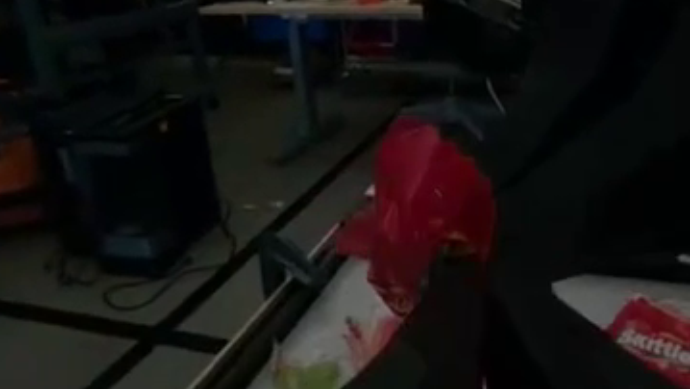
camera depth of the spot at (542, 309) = 8 centimetres
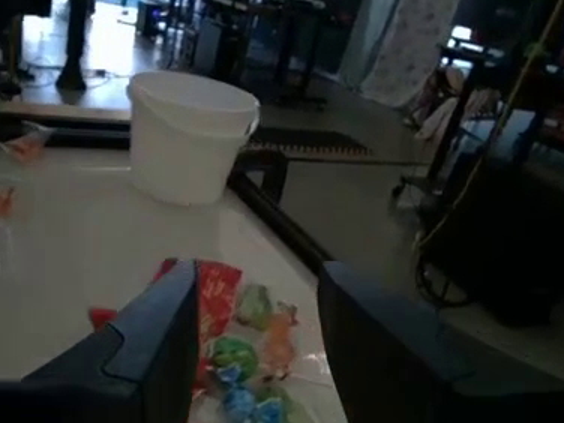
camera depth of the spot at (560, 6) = 223 centimetres
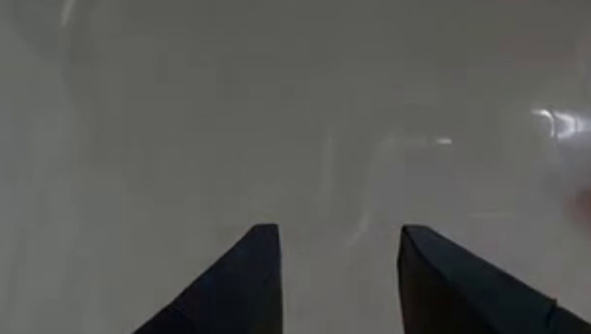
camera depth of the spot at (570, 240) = 24 centimetres
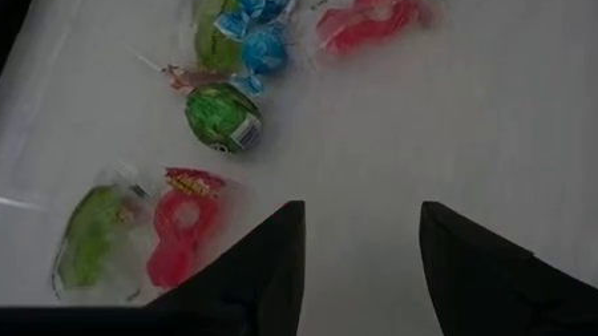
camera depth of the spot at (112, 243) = 19 centimetres
